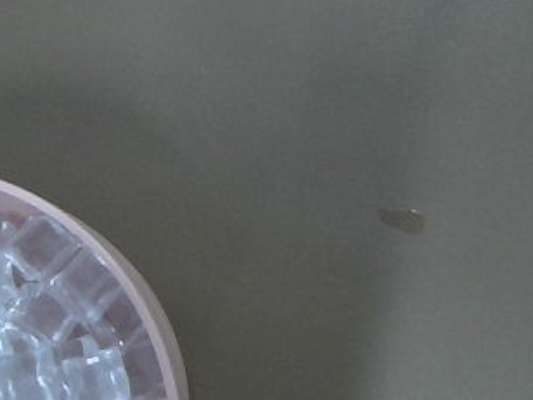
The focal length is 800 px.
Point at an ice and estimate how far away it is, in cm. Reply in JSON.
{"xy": [42, 245], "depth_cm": 32.4}
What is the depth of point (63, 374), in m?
0.323
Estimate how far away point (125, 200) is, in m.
0.386
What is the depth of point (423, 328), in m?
0.375
